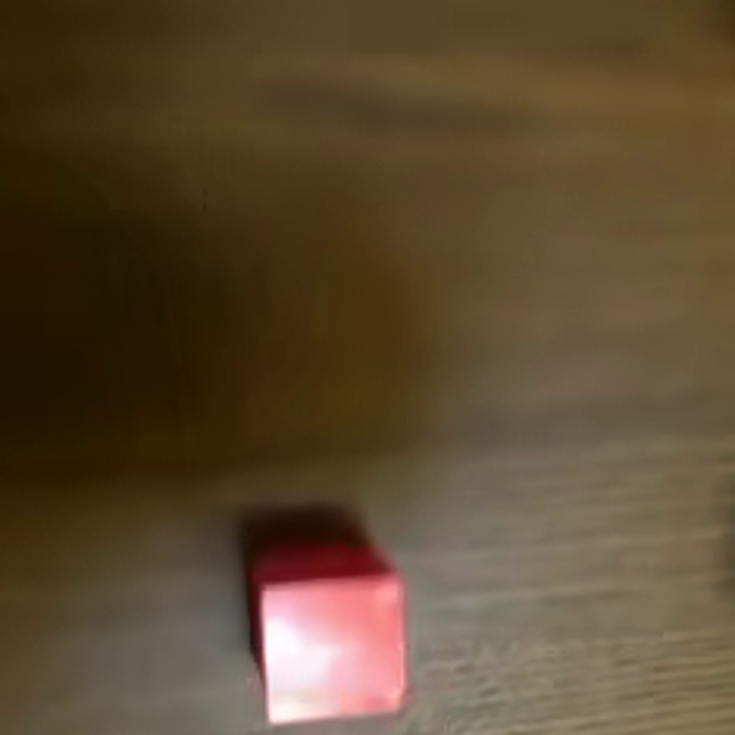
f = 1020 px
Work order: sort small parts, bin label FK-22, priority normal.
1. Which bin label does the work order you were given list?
FK-22
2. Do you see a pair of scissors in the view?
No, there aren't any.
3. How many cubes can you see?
Just one.
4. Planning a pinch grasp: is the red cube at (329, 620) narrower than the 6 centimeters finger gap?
yes
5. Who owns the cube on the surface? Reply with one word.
Unknown
